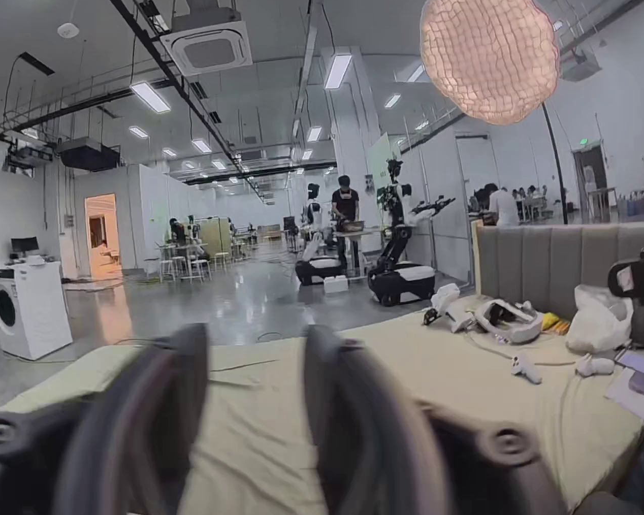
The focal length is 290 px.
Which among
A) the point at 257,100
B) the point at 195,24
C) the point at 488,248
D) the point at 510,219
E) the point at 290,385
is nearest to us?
the point at 290,385

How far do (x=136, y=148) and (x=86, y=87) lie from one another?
8.953ft

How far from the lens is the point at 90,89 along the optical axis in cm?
461.7

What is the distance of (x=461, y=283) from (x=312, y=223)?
232.2cm

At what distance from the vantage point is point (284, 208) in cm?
839.4

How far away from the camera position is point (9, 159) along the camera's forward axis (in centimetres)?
377.7

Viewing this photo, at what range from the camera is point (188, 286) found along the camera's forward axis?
5.138m

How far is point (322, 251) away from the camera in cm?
466.0

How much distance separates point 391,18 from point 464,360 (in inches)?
272.81

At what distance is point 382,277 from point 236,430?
8.212 ft

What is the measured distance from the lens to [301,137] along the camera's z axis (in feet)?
27.484

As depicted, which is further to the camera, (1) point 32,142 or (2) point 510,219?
(1) point 32,142

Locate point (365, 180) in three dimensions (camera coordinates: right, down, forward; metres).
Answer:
(1.036, -1.741, 6.464)

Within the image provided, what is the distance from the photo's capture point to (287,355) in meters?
1.101

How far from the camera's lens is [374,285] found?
3.070 m

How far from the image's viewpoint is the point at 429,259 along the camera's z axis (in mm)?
4039

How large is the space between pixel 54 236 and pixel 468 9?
29.360ft

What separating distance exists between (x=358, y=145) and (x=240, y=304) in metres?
4.669

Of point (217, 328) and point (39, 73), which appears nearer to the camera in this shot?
point (217, 328)

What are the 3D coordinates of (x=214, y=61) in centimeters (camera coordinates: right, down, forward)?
(-132.0, -254.0, 294.9)

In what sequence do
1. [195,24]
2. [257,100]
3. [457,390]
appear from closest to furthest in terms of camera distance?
[457,390] → [195,24] → [257,100]

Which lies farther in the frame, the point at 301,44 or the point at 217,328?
the point at 301,44

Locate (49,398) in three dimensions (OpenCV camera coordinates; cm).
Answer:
(-85.7, 54.2, 59.6)
